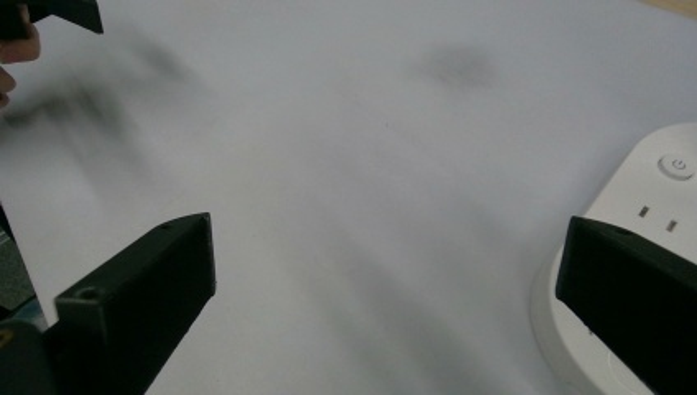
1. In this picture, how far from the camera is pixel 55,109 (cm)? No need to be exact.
The depth is 34 cm.
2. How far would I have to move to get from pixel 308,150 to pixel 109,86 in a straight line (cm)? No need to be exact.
Best guess: 23 cm.
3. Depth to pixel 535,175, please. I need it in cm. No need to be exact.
Pixel 535,175 sits about 23 cm away.
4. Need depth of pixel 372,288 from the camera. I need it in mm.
Looks like 210 mm.
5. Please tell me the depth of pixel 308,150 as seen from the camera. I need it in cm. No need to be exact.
Somewhere near 27 cm.
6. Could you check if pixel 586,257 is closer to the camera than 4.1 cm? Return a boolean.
false
